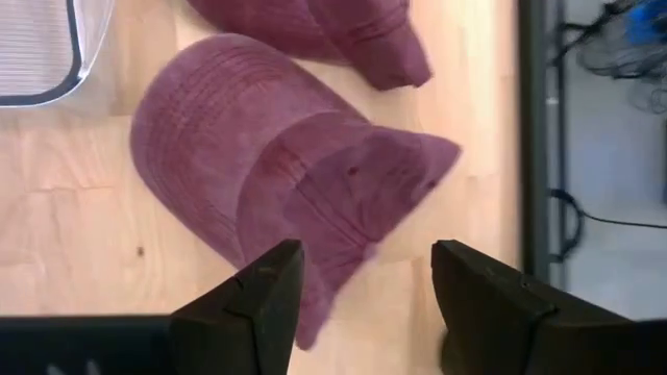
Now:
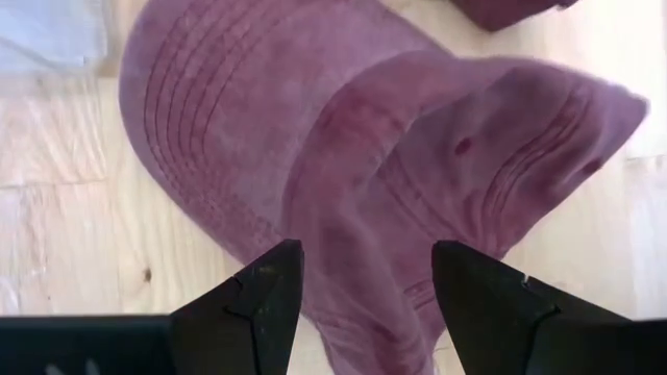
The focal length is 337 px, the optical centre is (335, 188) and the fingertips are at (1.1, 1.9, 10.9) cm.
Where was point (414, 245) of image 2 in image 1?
[324, 233]
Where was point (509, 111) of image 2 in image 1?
[376, 154]
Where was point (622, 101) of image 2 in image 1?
[442, 148]
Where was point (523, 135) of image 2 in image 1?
[384, 167]
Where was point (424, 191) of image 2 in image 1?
[330, 198]
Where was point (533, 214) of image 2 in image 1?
[400, 212]
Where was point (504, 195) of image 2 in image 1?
[383, 200]
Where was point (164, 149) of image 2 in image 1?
[159, 169]
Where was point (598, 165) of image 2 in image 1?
[434, 183]
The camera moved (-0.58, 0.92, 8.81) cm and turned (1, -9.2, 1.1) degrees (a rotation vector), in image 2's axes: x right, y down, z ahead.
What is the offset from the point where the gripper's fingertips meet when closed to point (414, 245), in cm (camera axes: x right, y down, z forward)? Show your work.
Same point in image 1: (324, 233)
Lens distortion: small
Corrected for the turn = (324, 233) rotated by (-1, 9.2, -1.1) degrees = (379, 239)
Parallax in x = 379 − 414 = -35 px
Pixels from centre = 379 − 335 = 44 px
Depth = (focal length × move right − pixels from centre × move ahead) / parallax = (337 × (-0.58) − 44 × 8.81) / (-35) = (-195.46 − 387.64) / (-35) = -583.1 / (-35) = 16.7 cm
Right of the camera = (x − centre x) × depth / focal length = (414 − 335) × 16.7 / 337 = 3.9 cm
Down from the camera = (y − centre y) × depth / focal length = (245 − 188) × 16.7 / 337 = 2.8 cm
From the fingertips = (right, down, depth) − fingertips = (3.9, 2.8, 16.7) − (1.1, 1.9, 10.9) = (2.8, 0.9, 5.8) cm
If I closed now, would that point be between the fingertips? no
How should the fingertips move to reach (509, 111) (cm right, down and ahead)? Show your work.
Same point in image 1: (376, 154)
Lens distortion: small
Corrected for the turn = (376, 154) rotated by (-1, 9.2, -1.1) degrees = (432, 158)
Parallax in x = 432 − 509 = -77 px
Pixels from centre = 432 − 335 = 97 px
Depth = (focal length × move right − pixels from centre × move ahead) / parallax = (337 × (-0.58) − 97 × 8.81) / (-77) = (-195.46 − 854.57) / (-77) = -1050.03 / (-77) = 13.6 cm
Right of the camera = (x − centre x) × depth / focal length = (509 − 335) × 13.6 / 337 = 7.0 cm
Down from the camera = (y − centre y) × depth / focal length = (111 − 188) × 13.6 / 337 = -3.1 cm
From the fingertips = (right, down, depth) − fingertips = (7.0, -3.1, 13.6) − (1.1, 1.9, 10.9) = (5.9, -5.0, 2.7) cm
If I closed now, would that point be between the fingertips? no
